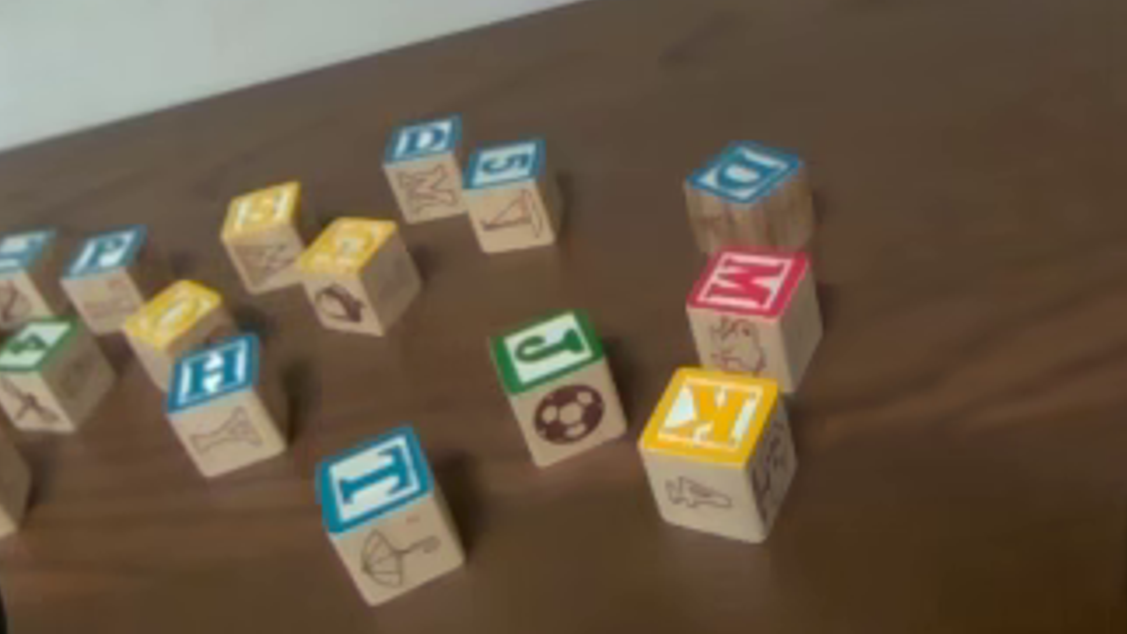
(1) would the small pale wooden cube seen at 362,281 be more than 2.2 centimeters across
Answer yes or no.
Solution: Yes
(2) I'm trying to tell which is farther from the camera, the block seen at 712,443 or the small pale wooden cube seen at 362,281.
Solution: The small pale wooden cube
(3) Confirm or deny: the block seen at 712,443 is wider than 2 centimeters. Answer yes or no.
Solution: Yes
